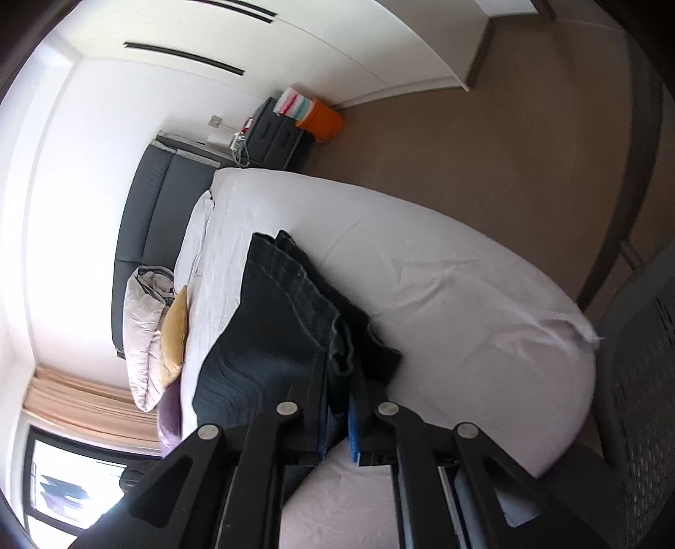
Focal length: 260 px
Operator: How far away from the viewer does the surface at x=322, y=375 sit?
Robot: The surface at x=322, y=375 sits about 10.1 centimetres away.
Operator: Find the distance between the surface at x=179, y=275 and the camera.
Robot: Looks like 151.6 centimetres.
Operator: Estimate how far from the lens the surface at x=555, y=358 is.
Robot: Maybe 7.0 centimetres.
